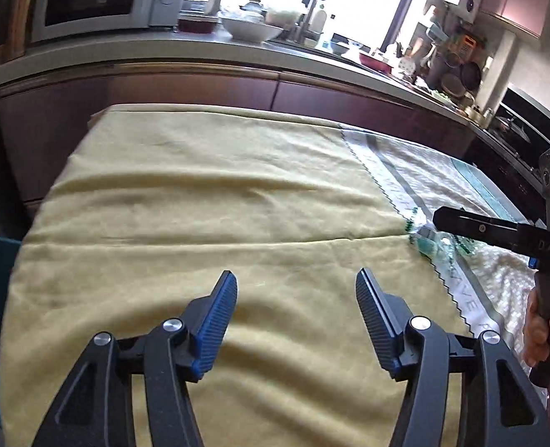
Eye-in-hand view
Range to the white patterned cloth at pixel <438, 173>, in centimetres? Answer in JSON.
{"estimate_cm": 42.6}
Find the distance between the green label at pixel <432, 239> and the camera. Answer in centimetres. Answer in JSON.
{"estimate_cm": 23.7}
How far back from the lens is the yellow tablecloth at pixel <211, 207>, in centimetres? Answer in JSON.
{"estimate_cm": 21.2}
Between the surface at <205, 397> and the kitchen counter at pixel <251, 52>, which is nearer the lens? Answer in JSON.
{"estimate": "surface at <205, 397>"}
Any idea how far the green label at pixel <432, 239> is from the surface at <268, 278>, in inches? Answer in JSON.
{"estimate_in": 7.2}
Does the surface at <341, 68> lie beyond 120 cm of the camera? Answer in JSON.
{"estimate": false}
